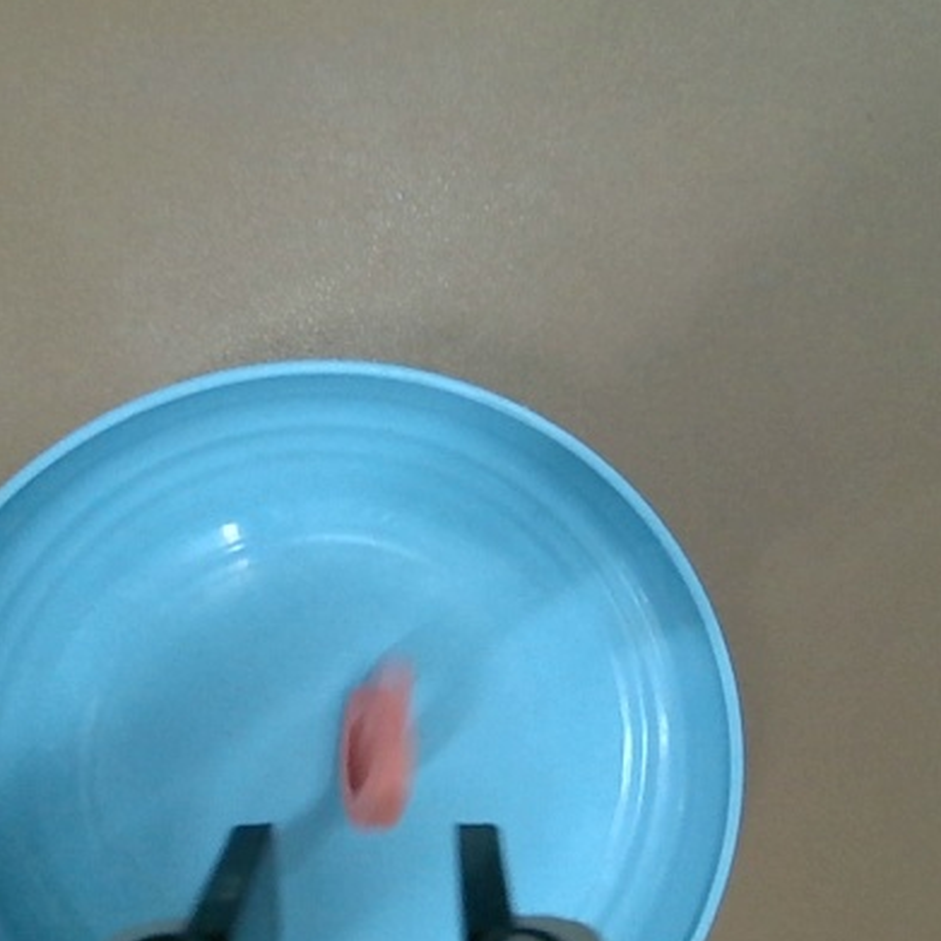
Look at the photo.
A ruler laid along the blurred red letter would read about 4.1 cm.
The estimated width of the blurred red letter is 1.8 cm.
